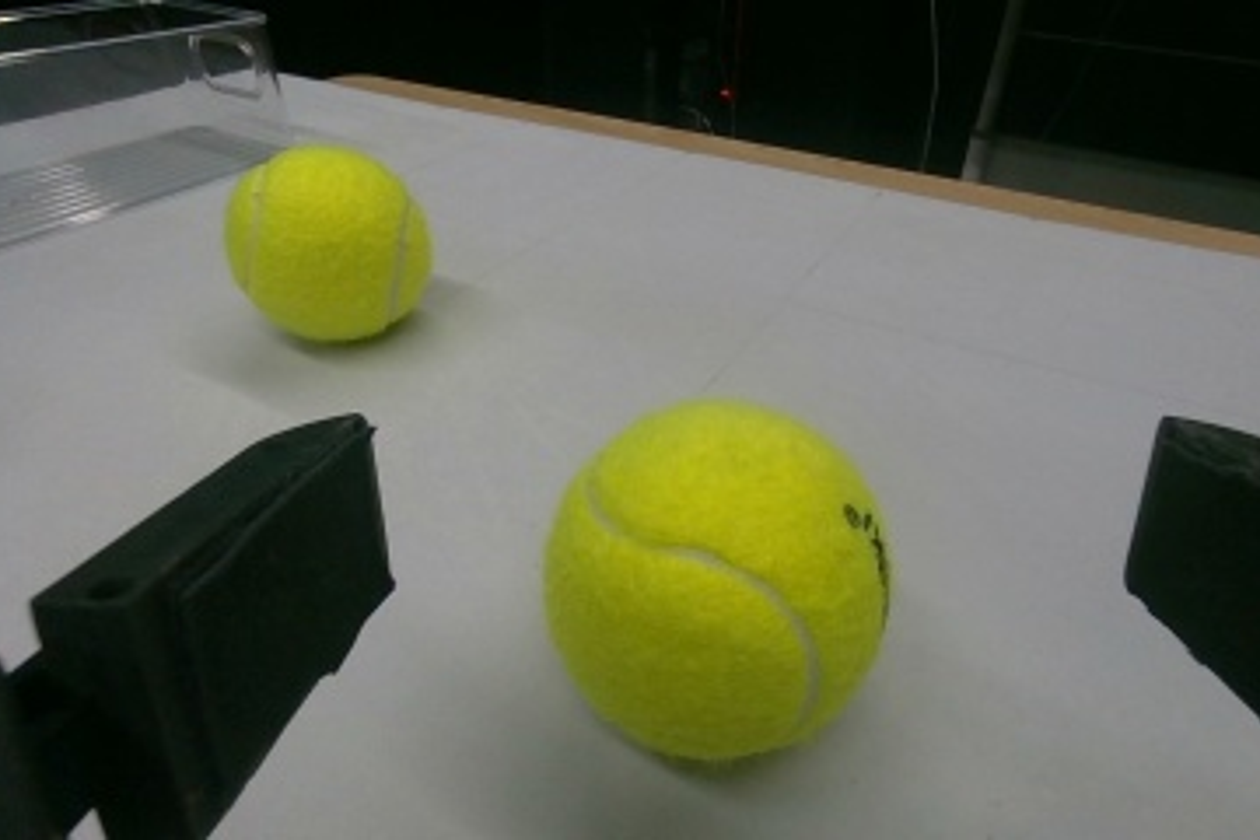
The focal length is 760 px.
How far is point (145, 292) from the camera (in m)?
0.300
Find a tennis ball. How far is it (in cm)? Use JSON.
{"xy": [715, 561], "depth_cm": 11.7}
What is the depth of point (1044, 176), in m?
1.481
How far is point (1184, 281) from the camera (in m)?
0.334
